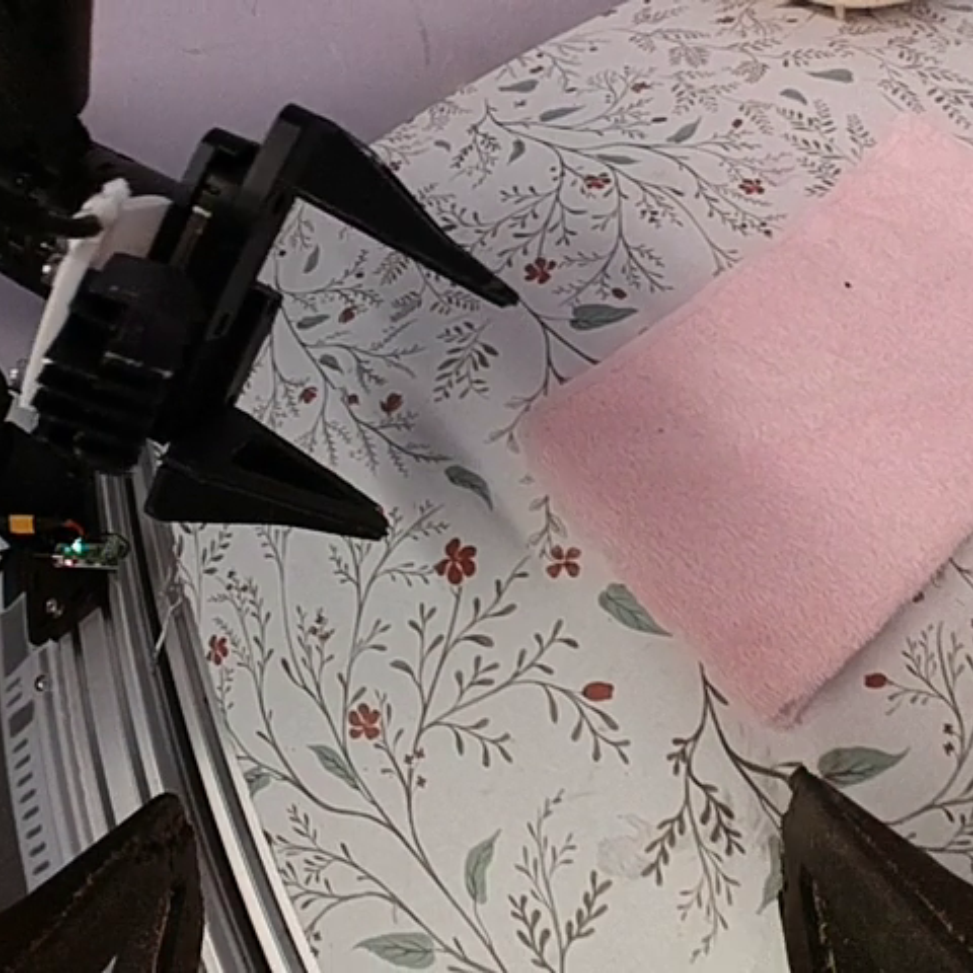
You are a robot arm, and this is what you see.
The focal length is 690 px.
| fingertip plane to the pink towel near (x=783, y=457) | 6.3 inches |
| the pink towel left-right relation to gripper | Right |
